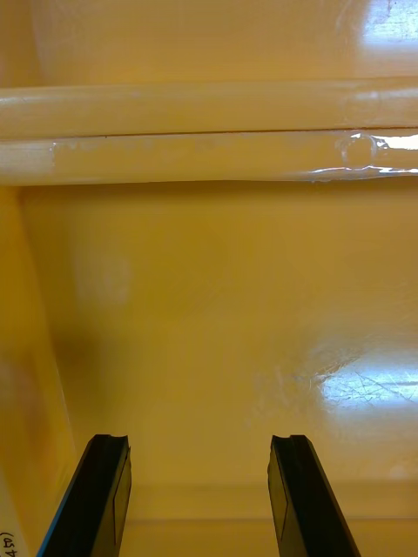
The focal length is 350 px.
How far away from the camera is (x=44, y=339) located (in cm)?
21.2

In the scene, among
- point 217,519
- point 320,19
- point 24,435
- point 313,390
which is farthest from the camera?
point 217,519

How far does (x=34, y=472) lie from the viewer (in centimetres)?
19.9

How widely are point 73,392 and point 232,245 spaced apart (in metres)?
0.14

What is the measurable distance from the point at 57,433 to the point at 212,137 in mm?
216

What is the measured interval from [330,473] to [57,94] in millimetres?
291

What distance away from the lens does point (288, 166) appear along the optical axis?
4.59 inches

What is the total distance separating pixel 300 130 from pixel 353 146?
0.062 feet

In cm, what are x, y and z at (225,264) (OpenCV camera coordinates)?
(1.4, -0.8, 19.8)

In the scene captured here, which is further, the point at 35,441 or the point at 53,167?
the point at 35,441

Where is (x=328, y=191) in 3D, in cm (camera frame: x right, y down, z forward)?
(6.8, -4.6, 18.3)

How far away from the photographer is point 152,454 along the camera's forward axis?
0.25 metres

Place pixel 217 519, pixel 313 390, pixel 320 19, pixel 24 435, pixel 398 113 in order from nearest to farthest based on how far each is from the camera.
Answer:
pixel 398 113 < pixel 320 19 < pixel 24 435 < pixel 313 390 < pixel 217 519

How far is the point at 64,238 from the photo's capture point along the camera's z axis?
0.19m

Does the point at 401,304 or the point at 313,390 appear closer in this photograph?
the point at 401,304

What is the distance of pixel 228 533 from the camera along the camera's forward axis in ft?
0.89

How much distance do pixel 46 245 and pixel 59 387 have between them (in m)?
0.10

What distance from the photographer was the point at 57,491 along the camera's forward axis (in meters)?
0.23

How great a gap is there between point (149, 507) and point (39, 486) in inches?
4.10

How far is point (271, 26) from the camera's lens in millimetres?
156

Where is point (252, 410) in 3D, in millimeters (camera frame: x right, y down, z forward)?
(35, 91, 235)

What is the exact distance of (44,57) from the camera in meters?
0.16

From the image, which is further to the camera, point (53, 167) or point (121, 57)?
point (121, 57)
